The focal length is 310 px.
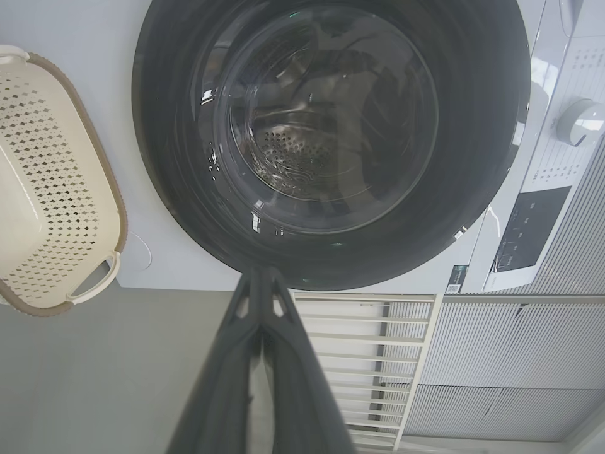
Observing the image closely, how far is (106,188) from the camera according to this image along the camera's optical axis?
16.82 inches

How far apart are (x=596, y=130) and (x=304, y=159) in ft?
1.14

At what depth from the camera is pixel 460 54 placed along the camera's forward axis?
32.3 cm

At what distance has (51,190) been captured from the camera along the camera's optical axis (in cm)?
41.8

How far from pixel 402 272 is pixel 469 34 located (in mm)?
297

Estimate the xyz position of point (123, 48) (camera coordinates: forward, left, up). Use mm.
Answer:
(336, 213, 214)

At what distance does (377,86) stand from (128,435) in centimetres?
82.2

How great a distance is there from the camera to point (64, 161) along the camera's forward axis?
0.40 m

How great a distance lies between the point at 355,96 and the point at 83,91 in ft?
1.17

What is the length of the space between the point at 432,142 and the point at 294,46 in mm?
205

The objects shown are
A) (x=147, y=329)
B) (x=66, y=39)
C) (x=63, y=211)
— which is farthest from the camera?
(x=147, y=329)

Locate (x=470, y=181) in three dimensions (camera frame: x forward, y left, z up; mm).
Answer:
(392, -203, 56)

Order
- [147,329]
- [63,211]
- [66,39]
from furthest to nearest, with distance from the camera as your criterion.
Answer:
[147,329] > [63,211] > [66,39]

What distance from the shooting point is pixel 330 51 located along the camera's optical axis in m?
0.36

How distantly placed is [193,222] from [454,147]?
0.35 metres

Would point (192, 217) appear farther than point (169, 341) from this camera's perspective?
No

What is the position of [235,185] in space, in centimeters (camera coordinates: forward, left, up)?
(43.7, 9.7, 5.9)

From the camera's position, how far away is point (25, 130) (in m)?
0.37

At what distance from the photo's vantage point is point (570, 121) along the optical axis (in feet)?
1.23

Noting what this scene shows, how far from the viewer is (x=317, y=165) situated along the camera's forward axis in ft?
1.44

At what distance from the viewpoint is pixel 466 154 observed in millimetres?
381

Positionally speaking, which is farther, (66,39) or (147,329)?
(147,329)

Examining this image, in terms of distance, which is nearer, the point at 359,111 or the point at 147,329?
the point at 359,111
